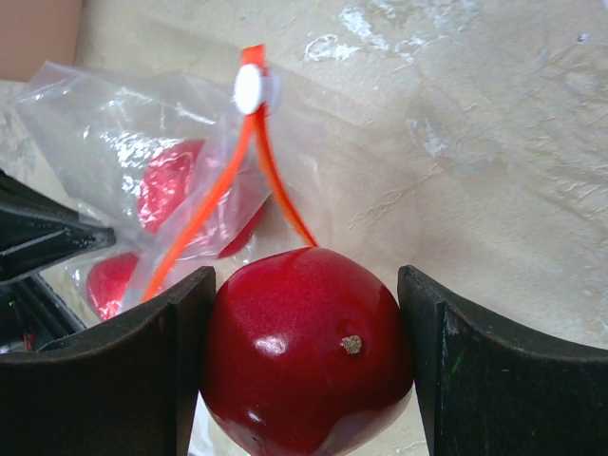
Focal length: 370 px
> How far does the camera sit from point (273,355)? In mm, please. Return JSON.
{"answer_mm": 104}
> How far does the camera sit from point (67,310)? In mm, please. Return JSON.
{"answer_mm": 445}
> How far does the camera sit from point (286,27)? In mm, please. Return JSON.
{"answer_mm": 217}
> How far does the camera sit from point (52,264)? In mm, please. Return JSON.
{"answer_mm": 271}
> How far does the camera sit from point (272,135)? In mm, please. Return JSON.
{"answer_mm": 238}
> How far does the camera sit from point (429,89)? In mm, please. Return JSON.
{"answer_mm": 185}
